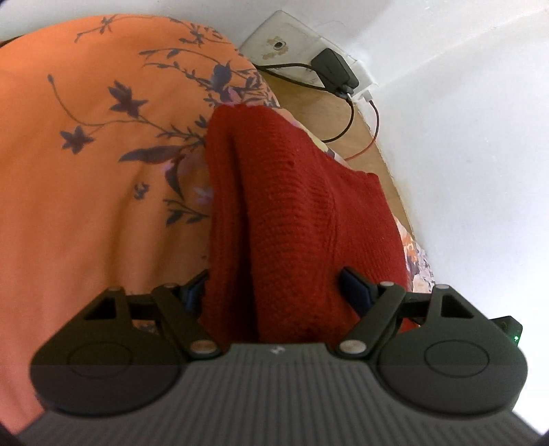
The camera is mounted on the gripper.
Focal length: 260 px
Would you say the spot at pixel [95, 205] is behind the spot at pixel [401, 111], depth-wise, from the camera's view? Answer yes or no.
no
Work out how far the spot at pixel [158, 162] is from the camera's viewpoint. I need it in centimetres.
about 16.7cm
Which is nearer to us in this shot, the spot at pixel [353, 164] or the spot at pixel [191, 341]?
the spot at pixel [191, 341]
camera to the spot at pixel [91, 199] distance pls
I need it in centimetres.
about 12.5cm
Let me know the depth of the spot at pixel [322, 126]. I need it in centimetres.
about 40.5cm
